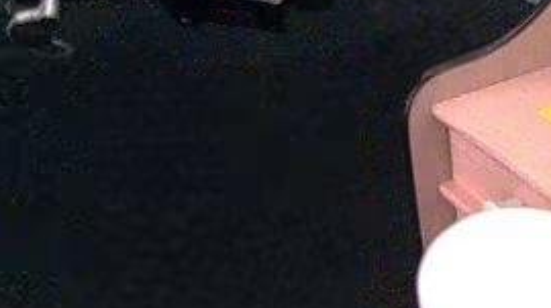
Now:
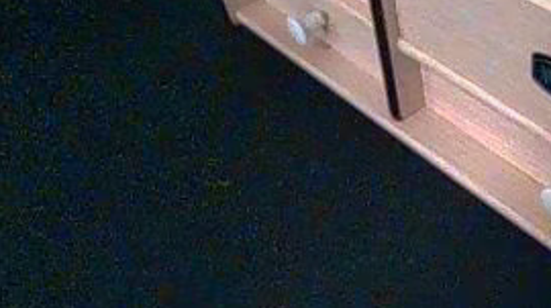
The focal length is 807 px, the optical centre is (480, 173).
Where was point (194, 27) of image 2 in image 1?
[389, 269]
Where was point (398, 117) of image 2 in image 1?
out of view
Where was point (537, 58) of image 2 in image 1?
out of view
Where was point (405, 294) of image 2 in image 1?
out of view
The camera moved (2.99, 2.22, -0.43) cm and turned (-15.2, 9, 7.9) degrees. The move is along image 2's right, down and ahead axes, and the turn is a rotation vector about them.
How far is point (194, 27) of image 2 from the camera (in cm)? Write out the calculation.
Same point in image 1: (389, 269)
Lens distortion: small
Corrected for the turn = (389, 269) rotated by (15.2, -9, -7.9) degrees = (256, 75)
Shift in x = 256 − 194 = 62 px
Pixels from centre = 256 − 480 = -224 px
Depth = (focal length × move right − pixels from centre × move ahead) ÷ shift = (807 × 2.99 − (-224) × (-0.43)) ÷ 62 = (2412.93 − 96.32) ÷ 62 = 2316.61 ÷ 62 = 37.4 cm
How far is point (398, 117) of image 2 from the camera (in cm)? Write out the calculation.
Same point in image 1: out of view, so can't triangulate
Depth ≈ 30.3 cm
